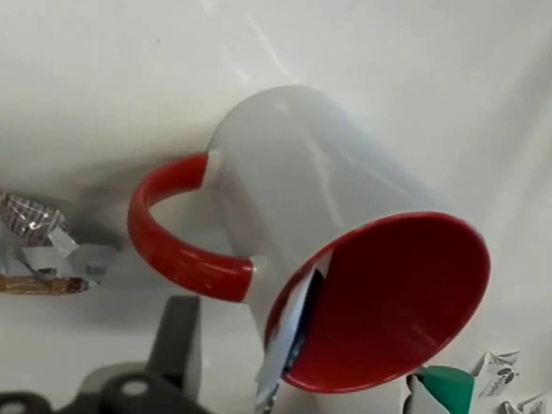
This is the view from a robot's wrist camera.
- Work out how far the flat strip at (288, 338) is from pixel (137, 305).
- ~163 mm.
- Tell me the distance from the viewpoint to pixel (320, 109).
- ~296 mm.
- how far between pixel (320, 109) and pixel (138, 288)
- ~132 mm.
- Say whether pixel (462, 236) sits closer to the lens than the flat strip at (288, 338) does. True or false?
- False.
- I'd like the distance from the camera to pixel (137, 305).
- ~353 mm.
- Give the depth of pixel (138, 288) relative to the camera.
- ~347 mm.
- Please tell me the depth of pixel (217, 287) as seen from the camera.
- ~234 mm.
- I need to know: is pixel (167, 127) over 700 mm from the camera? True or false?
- False.
